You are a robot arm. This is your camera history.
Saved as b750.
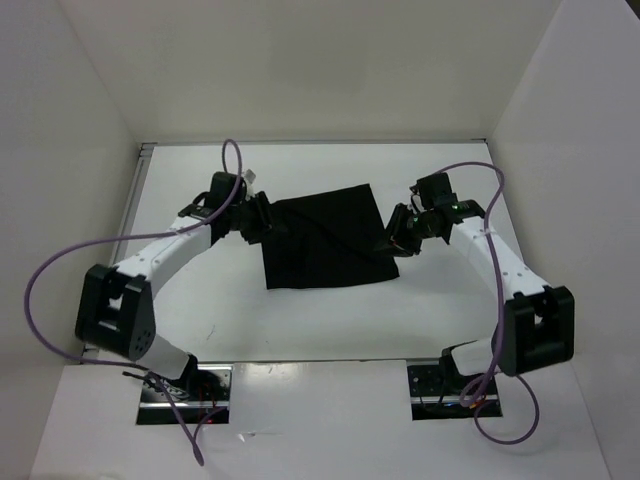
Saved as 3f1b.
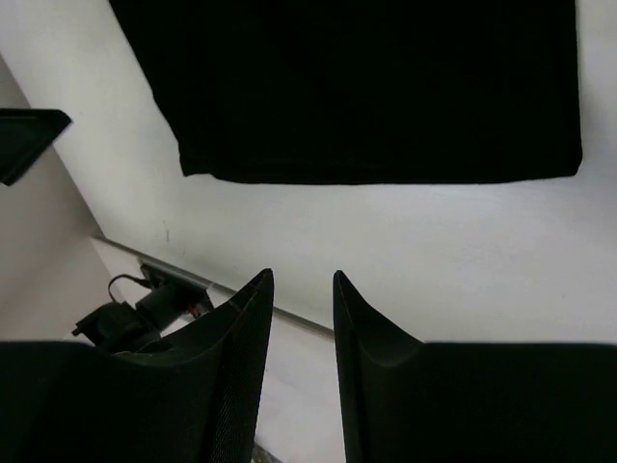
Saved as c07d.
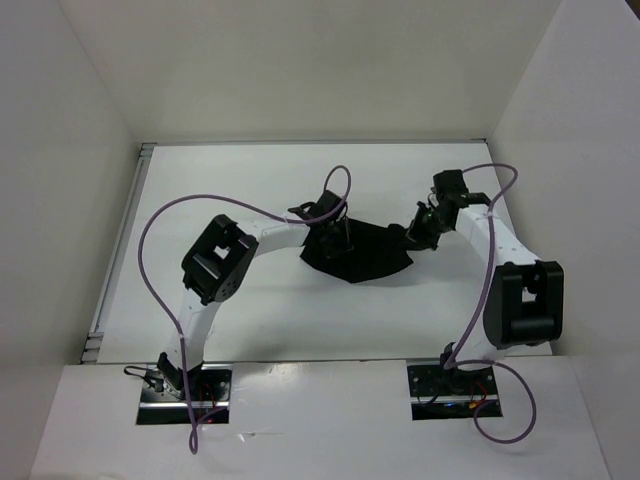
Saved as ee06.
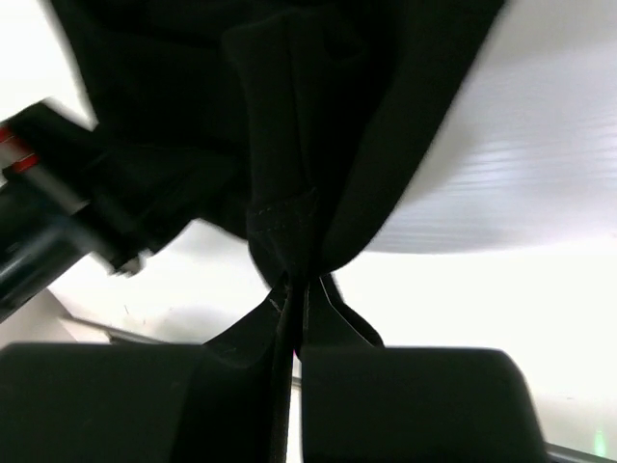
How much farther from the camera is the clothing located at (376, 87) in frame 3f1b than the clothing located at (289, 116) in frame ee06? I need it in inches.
3.7 inches.
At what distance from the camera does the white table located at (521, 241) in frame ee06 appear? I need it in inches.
8.0 inches.
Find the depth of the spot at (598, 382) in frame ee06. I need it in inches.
9.2 inches.
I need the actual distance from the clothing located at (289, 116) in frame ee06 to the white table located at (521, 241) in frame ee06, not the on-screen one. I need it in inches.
5.8 inches.
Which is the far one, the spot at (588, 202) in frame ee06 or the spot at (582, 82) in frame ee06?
The spot at (588, 202) in frame ee06.
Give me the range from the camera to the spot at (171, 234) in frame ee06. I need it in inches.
9.3 inches.
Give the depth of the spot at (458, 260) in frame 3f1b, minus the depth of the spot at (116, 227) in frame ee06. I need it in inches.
2.0 inches.
